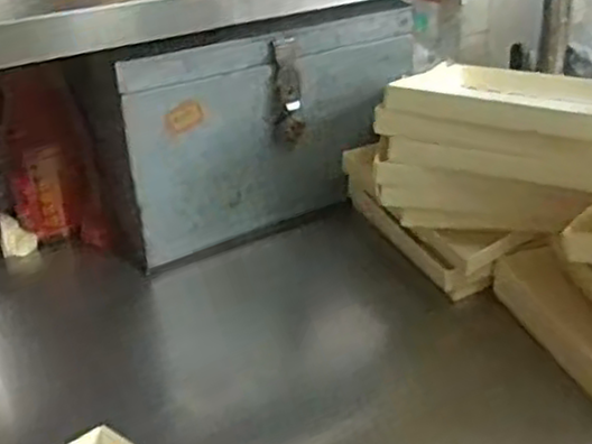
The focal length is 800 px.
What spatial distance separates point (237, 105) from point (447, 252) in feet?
0.89

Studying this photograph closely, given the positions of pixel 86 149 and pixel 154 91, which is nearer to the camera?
pixel 154 91

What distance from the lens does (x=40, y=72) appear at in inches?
35.89

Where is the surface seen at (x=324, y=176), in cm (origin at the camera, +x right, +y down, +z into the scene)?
(3.5, -5.5, 96.3)

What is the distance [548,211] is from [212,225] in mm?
380

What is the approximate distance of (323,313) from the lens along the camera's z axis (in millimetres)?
1150

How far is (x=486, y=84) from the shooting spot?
88.2 cm

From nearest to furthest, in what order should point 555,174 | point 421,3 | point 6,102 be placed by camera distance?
point 555,174 → point 6,102 → point 421,3

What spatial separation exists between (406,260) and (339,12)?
285 mm

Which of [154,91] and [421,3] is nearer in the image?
[154,91]

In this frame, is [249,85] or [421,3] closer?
[249,85]

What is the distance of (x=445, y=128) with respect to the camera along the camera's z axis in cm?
74.3

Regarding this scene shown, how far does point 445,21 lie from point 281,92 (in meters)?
0.43

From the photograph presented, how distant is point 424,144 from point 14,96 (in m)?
0.45

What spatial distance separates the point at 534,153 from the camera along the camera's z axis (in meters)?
0.71

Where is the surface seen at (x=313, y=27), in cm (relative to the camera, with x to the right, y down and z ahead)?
(1.8, -20.5, 84.0)

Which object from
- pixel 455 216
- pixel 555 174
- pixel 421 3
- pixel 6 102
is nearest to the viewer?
pixel 555 174

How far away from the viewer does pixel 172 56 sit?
0.80 m

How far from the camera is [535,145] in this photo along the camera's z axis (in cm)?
70.6

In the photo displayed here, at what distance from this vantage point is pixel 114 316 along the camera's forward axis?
3.410 ft

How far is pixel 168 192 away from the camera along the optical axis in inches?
34.59

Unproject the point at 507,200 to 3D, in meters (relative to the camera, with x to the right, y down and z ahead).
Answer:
(0.203, -0.021, 0.757)

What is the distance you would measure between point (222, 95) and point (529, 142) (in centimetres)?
32.5
